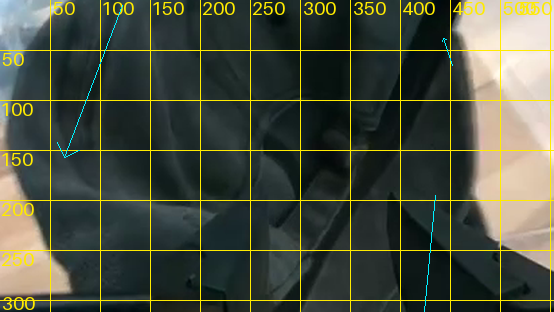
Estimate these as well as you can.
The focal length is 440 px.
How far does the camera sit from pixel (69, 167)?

0.121 meters

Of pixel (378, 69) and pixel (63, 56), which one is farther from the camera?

pixel (378, 69)

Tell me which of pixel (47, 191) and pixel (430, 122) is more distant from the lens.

pixel (430, 122)

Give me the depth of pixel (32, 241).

0.258 meters

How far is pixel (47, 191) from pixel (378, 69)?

0.127 meters

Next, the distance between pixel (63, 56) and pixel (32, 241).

0.173 meters

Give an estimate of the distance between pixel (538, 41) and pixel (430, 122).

0.173 meters

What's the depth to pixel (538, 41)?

0.312 meters

